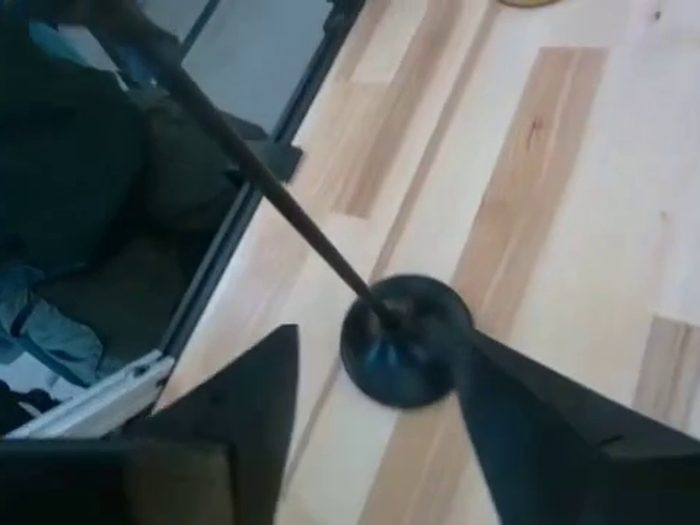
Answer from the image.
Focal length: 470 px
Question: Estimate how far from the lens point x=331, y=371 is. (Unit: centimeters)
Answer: about 24.5 centimeters

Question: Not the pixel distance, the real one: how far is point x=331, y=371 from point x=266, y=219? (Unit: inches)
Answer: about 4.4 inches

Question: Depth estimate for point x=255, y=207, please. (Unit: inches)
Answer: about 12.2 inches

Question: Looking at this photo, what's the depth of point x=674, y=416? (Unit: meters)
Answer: about 0.189 meters

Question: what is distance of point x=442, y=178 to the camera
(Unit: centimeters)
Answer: about 27.0 centimeters

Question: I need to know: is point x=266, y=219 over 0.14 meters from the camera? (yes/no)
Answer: yes

